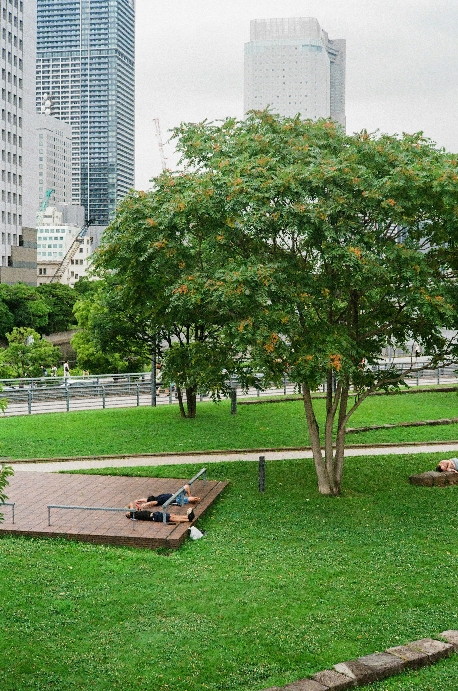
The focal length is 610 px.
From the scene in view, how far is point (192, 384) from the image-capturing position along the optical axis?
1620cm

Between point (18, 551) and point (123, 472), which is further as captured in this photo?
point (123, 472)

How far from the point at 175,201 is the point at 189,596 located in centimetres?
701

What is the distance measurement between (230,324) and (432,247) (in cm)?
483

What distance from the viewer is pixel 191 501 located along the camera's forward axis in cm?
1326

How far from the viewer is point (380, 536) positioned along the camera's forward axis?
462 inches

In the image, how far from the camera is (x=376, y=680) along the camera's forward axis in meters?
7.02

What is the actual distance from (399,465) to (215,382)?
5.91m

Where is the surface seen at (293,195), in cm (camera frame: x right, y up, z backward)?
(116, 272, -1113)

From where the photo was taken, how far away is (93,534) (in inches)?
449

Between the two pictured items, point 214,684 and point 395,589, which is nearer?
point 214,684

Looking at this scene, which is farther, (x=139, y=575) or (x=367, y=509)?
(x=367, y=509)

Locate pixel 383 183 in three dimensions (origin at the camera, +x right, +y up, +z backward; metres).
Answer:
(2.73, 2.87, -10.87)

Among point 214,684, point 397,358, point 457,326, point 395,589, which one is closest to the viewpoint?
point 214,684

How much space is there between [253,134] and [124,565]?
872 cm

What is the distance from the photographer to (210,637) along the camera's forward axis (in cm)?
805

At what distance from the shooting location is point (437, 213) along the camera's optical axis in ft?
37.7

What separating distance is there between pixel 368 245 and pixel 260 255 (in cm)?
212

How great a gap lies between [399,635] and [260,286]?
5946 mm

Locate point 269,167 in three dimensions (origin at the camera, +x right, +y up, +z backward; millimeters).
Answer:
(788, 3437, -11844)

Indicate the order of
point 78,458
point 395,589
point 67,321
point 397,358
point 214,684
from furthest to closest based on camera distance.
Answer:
1. point 67,321
2. point 397,358
3. point 78,458
4. point 395,589
5. point 214,684

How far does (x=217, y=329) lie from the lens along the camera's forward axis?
716 inches

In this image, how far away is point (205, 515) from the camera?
42.1 feet
